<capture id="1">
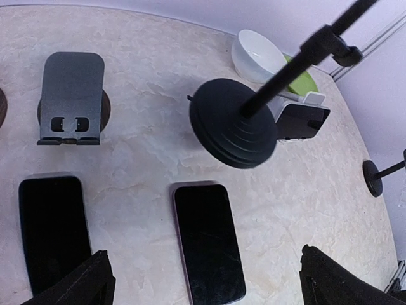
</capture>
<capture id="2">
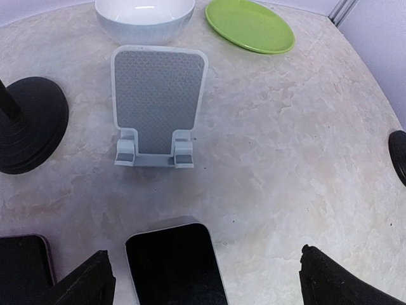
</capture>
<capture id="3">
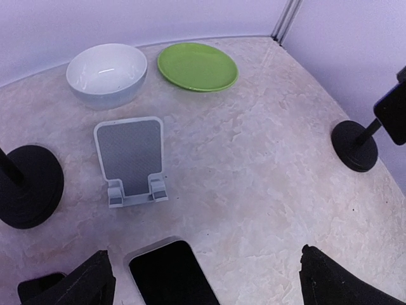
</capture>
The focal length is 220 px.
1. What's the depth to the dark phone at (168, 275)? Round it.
8 inches
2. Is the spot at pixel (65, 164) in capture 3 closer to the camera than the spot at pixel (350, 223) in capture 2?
no
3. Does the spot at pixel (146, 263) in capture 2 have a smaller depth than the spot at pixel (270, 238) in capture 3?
yes
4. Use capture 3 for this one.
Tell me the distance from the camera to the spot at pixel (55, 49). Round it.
13 inches
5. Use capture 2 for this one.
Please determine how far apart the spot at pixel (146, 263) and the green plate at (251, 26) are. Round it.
14 inches
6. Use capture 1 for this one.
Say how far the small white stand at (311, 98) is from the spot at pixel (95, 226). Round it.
14 inches
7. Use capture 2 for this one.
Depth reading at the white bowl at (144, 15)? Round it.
10 inches
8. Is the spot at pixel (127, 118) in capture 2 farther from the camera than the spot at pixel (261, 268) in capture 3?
no
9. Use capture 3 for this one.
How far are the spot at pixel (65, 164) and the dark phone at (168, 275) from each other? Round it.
7 inches
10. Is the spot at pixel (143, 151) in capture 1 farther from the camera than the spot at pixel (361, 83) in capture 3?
no
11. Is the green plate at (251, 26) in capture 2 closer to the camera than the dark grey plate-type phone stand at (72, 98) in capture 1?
no
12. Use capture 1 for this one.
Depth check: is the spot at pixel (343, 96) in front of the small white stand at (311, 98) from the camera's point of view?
no
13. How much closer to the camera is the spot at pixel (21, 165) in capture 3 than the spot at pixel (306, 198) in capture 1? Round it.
5 inches
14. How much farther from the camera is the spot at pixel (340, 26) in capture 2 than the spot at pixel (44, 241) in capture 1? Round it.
13 inches
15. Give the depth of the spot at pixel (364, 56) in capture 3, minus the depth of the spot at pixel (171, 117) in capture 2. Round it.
10 inches
